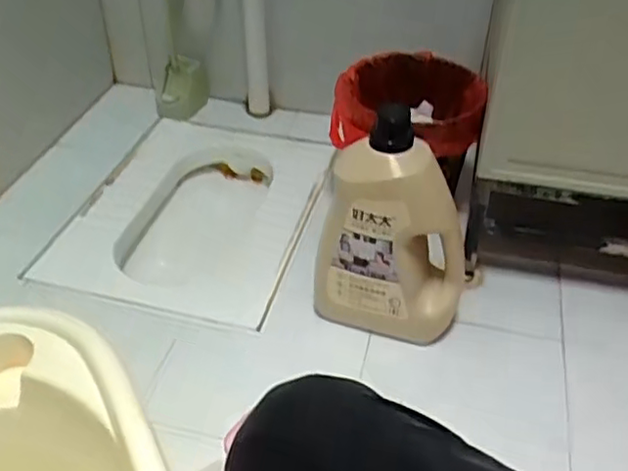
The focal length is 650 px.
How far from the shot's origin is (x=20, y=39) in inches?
47.05

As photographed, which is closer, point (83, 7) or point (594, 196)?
point (594, 196)

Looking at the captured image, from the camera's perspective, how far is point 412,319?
0.977m

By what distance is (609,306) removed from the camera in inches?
41.89

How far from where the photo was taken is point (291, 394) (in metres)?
0.414

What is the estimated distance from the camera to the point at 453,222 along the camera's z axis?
942 mm

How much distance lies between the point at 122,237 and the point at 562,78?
0.884 meters

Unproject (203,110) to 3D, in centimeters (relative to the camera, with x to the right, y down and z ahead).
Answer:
(-24.2, -27.4, 141.8)

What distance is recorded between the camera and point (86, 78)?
1.364 meters

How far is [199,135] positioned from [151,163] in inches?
4.96

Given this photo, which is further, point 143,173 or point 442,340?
point 143,173

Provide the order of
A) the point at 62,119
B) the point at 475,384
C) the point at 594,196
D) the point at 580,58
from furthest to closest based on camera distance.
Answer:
1. the point at 62,119
2. the point at 475,384
3. the point at 594,196
4. the point at 580,58

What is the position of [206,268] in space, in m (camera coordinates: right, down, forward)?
(-0.229, 0.070, 1.382)

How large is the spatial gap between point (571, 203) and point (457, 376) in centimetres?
31.8

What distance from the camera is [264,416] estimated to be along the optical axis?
16.07 inches

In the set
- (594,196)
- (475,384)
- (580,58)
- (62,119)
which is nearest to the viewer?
(580,58)

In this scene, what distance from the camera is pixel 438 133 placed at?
3.307 feet

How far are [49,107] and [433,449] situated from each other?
1131 mm

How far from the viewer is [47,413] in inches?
29.87

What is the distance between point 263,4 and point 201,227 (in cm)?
47.6

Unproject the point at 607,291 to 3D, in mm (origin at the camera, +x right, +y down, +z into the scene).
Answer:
(496, 95, 1086)

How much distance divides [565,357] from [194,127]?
88.1 cm

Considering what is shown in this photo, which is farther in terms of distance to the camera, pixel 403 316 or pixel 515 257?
pixel 515 257
